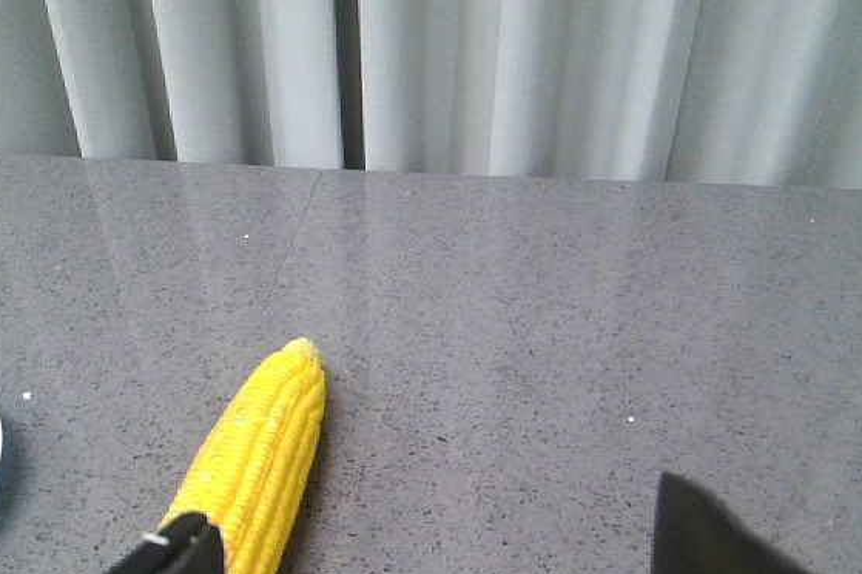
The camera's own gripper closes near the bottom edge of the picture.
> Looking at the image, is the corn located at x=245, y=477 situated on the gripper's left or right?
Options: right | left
left
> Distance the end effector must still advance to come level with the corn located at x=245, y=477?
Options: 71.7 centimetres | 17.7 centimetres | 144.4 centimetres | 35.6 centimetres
17.7 centimetres
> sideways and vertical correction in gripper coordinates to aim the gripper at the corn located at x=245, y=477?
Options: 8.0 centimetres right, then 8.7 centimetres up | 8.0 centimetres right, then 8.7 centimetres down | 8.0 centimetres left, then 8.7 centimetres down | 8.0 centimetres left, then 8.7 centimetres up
8.0 centimetres left, then 8.7 centimetres down
